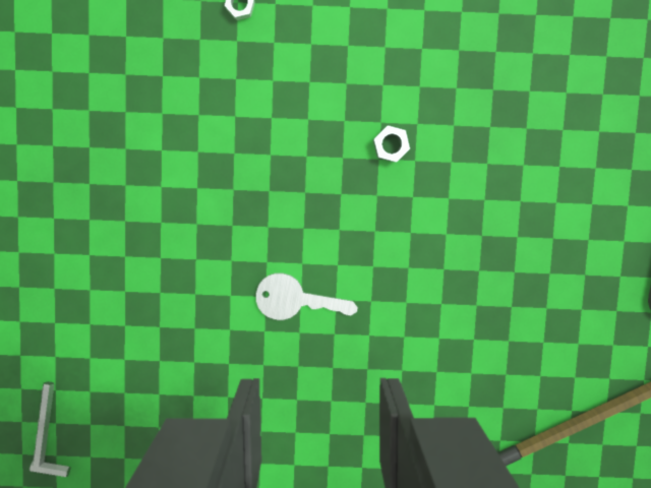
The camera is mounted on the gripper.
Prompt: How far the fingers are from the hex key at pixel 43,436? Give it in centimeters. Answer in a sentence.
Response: That's about 22.4 cm.

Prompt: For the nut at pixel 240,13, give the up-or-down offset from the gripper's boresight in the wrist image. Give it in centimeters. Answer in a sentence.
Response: Go 14.3 cm up.

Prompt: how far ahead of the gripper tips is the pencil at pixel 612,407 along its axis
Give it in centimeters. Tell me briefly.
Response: Approx. 14.9 cm.

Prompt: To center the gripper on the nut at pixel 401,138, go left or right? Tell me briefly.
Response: The nut at pixel 401,138? right.

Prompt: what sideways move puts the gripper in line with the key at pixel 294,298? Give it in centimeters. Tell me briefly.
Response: Close to 1.3 cm left.

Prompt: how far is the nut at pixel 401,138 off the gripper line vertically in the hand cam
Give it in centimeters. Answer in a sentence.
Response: Go 8.1 cm up.

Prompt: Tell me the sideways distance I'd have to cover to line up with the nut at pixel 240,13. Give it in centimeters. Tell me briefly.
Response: For the nut at pixel 240,13: 3.9 cm left.

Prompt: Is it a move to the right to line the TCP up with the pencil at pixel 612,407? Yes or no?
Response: yes

